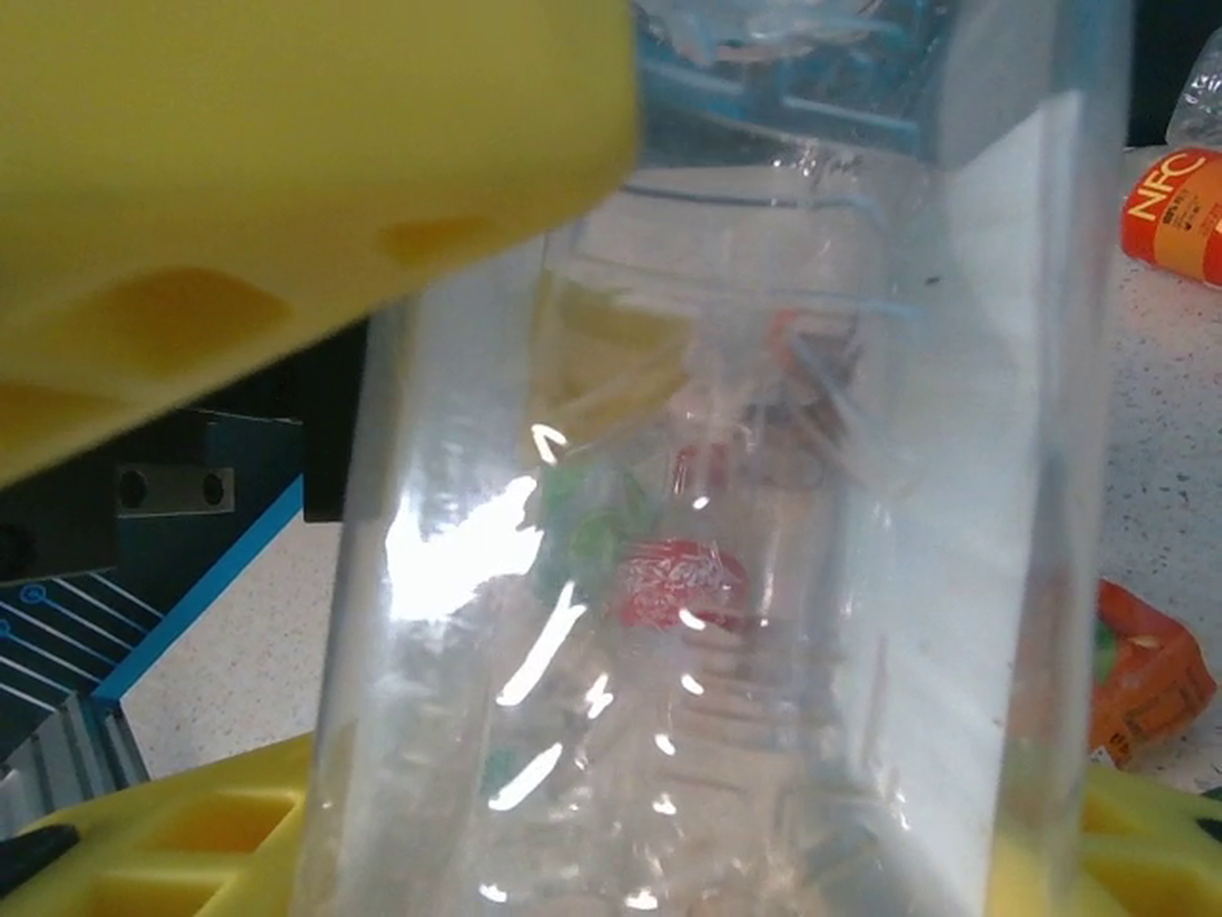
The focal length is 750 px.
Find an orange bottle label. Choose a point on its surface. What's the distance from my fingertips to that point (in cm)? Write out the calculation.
Where the fingertips would meet: at (624, 743), depth ≈ 9.3 cm
Orange bottle label: at (1173, 209), depth ≈ 36.0 cm
Ahead = object depth - fingertip depth = 36.0 - 9.3 = 26.7 cm
Right of the fingertips ≈ 27.1 cm
Down from the fingertips ≈ -16.0 cm
Total distance = √(ahead² + right² + down²) = √(26.7² + 27.1² + (-16.0)²) = 41.3 cm
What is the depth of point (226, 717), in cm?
53.0
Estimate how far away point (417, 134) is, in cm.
3.3
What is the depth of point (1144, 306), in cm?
39.2
